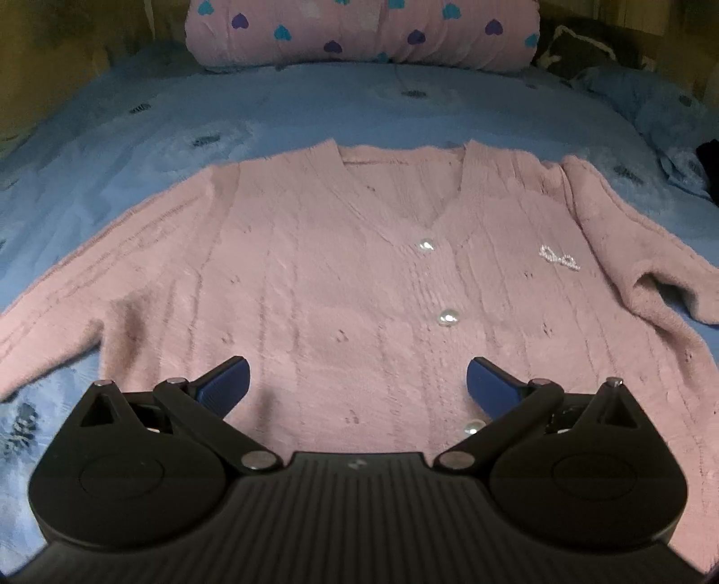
Question: How far from the camera would you say the pink cardigan at (337, 279) is (inches)? Digits only.
Answer: 8.7

Question: Point to a blue bed.
Answer: (314, 103)

